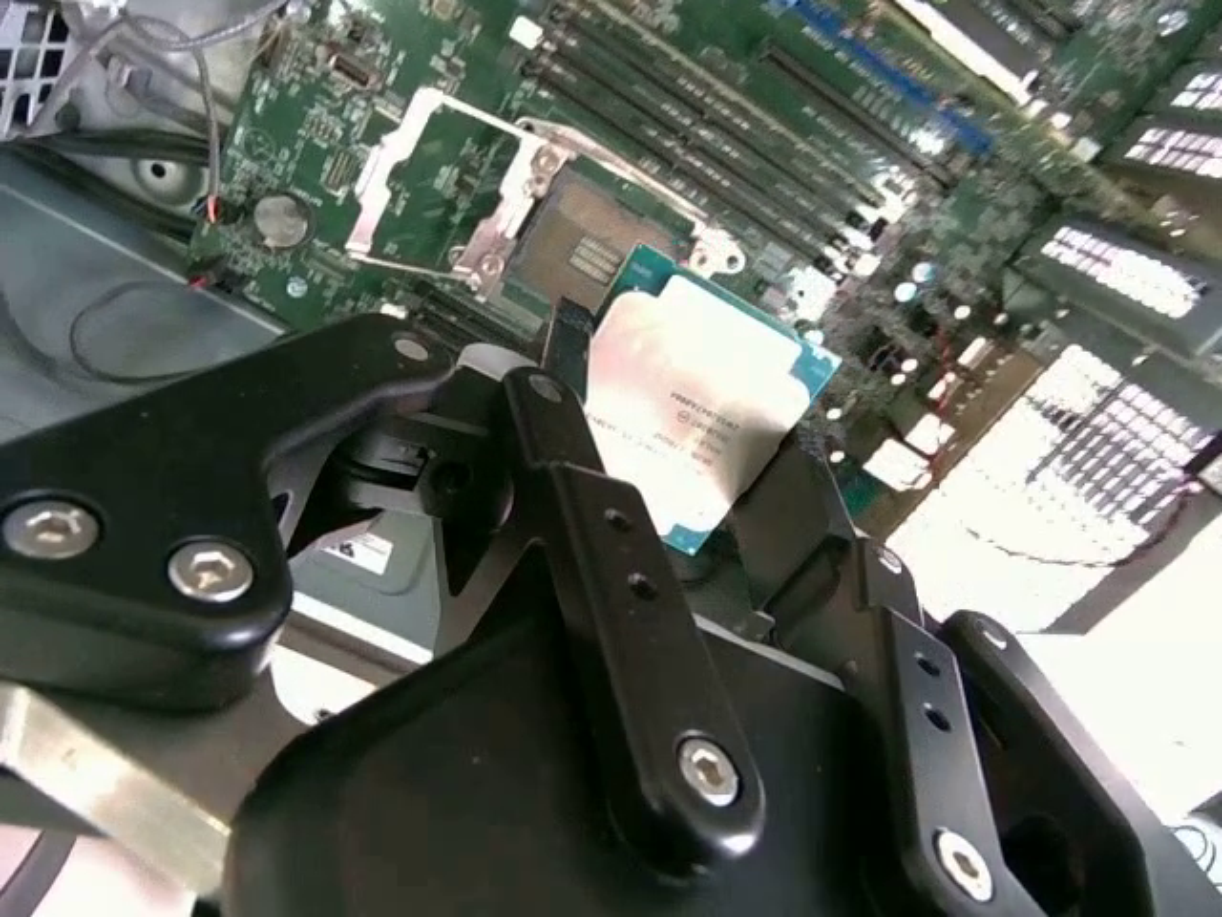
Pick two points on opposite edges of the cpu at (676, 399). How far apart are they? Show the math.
Actual size ≈ 4.3 cm
Edge pixels: (590, 342), (766, 459)
Size in the image = √((766 − 590)² + (459 − 342)²) = 211 px
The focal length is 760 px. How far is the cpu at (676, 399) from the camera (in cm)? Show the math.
Depth = focal length × actual size ÷ size in the image = 760 × 4.3 ÷ 211 = 15.5 cm
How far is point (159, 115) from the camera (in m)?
0.296
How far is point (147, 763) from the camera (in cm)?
5.9
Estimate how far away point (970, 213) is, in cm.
29.5
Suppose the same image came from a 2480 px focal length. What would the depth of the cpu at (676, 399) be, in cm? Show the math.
Depth = focal length × actual size ÷ size in the image = 2480 × 4.3 ÷ 211 = 50.5 cm
